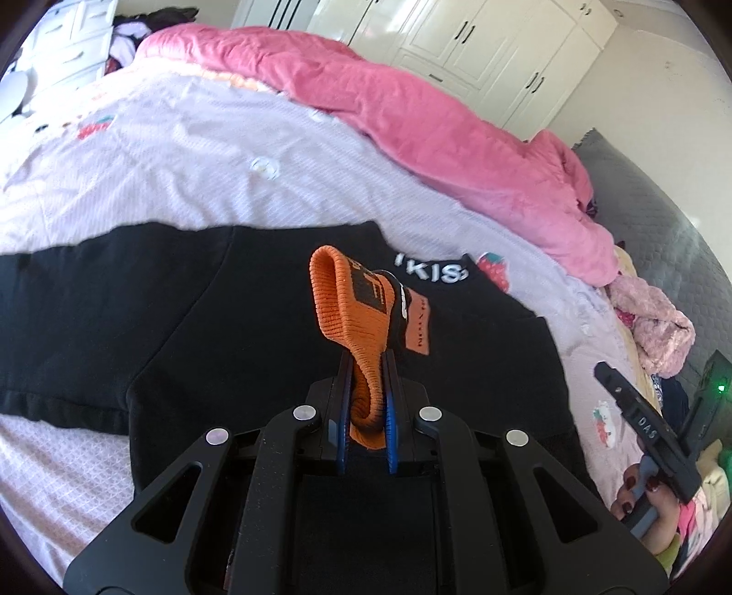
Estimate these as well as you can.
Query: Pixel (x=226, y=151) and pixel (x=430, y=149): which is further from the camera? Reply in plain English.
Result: Between pixel (x=226, y=151) and pixel (x=430, y=149), the one lying at greater depth is pixel (x=430, y=149).
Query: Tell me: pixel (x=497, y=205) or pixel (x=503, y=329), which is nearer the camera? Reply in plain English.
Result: Between pixel (x=503, y=329) and pixel (x=497, y=205), the nearer to the camera turns out to be pixel (x=503, y=329).
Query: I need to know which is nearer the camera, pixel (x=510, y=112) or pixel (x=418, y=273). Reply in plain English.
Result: In the depth comparison of pixel (x=510, y=112) and pixel (x=418, y=273), the closer one is pixel (x=418, y=273).
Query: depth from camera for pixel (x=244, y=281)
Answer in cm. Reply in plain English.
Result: Seen from the camera, pixel (x=244, y=281) lies at a depth of 18.3 cm.
